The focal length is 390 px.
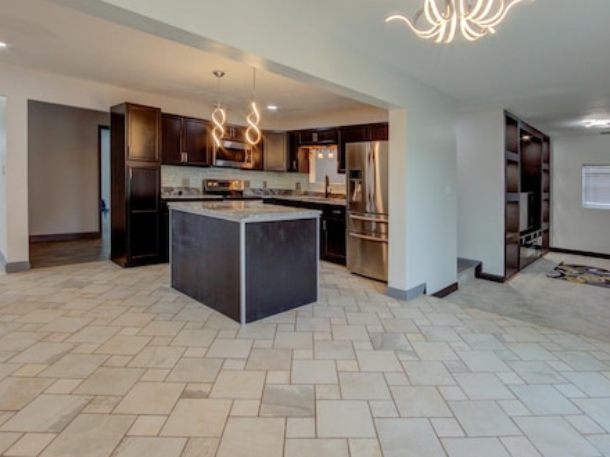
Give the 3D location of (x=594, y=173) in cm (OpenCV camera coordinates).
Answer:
(631, -119, 860)

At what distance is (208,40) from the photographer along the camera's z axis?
2.34 meters

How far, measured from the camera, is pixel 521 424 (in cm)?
198

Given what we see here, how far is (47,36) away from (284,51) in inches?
97.7

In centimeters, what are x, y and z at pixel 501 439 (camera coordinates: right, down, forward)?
(93, 101, 185)

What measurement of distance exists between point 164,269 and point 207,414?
375cm

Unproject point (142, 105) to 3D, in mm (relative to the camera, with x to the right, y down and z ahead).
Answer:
(-2276, -1706, 5426)

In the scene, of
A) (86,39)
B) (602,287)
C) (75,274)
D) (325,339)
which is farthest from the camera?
(602,287)

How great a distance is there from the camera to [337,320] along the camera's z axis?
11.4 ft

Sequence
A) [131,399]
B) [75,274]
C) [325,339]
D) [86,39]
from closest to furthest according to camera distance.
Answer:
[131,399] → [325,339] → [86,39] → [75,274]

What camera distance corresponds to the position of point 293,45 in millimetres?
2851

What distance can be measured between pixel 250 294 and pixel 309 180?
447cm

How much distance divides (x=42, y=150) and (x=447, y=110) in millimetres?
7111

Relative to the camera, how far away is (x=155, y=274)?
504 cm

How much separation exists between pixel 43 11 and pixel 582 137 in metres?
9.88

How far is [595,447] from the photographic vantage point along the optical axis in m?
1.81

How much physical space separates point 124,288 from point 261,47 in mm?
3076

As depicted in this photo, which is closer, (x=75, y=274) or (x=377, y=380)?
(x=377, y=380)

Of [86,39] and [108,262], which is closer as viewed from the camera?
[86,39]

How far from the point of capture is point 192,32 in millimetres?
2230

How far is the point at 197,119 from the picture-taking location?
20.1 feet

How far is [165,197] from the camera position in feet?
19.9

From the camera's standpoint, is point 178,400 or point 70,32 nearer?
point 178,400
